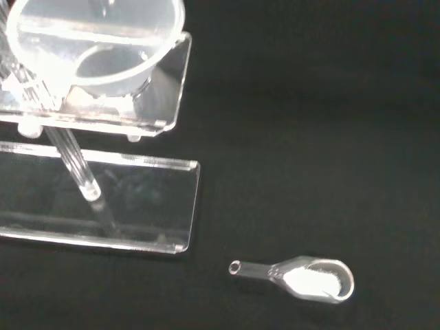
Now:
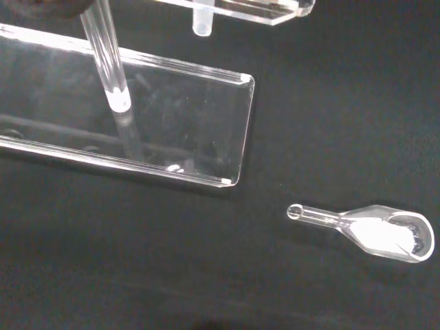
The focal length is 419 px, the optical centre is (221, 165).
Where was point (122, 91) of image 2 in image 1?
[91, 184]
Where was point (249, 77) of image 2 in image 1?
[196, 163]
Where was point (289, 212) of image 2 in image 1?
[230, 268]
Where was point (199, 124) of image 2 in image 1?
[157, 203]
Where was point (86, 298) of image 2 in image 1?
out of view
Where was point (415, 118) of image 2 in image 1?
[334, 182]
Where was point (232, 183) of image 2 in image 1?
[183, 248]
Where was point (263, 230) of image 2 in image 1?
[211, 286]
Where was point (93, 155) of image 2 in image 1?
[72, 236]
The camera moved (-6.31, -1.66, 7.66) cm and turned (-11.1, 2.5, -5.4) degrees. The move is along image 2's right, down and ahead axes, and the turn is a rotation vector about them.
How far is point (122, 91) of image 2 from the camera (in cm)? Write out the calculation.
Same point in image 1: (91, 184)
Lens distortion: small
Without the rotation = (91, 184) rotated by (11.1, -2.5, 5.4) degrees = (71, 88)
Parallax in x = 71 - 122 = -51 px
Pixels from centre = 71 - 221 = -150 px
Depth = (focal length * move right - pixels from centre * move ahead) / parallax = (419 * (-6.31) - (-150) * 7.66) / (-51) = (-2643.89 - (-1149)) / (-51) = -1494.89 / (-51) = 29.3 cm
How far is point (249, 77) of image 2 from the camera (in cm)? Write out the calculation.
Same point in image 1: (196, 163)
Lens distortion: small
Without the rotation = (196, 163) rotated by (11.1, -2.5, 5.4) degrees = (181, 77)
Parallax in x = 181 - 249 = -68 px
Pixels from centre = 181 - 221 = -40 px
Depth = (focal length * move right - pixels from centre * move ahead) / parallax = (419 * (-6.31) - (-40) * 7.66) / (-68) = (-2643.89 - (-306.4)) / (-68) = -2337.49 / (-68) = 34.4 cm
